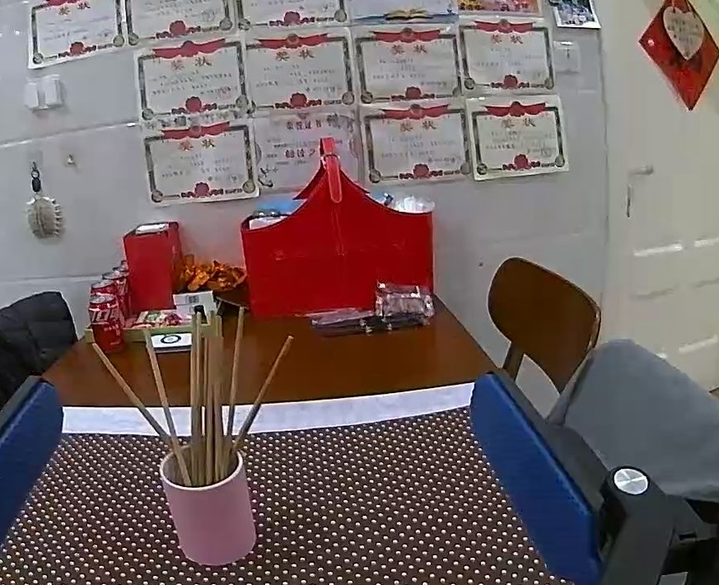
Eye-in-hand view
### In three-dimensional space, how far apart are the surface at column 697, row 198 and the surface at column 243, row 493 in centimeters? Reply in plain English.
The actual distance between the surface at column 697, row 198 and the surface at column 243, row 493 is close to 175 centimeters.

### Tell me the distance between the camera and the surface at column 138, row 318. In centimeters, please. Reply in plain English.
From the look of it, the surface at column 138, row 318 is 109 centimeters from the camera.

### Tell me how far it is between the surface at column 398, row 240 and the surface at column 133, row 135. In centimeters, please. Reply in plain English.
As the crow flies, the surface at column 398, row 240 to the surface at column 133, row 135 is 70 centimeters.

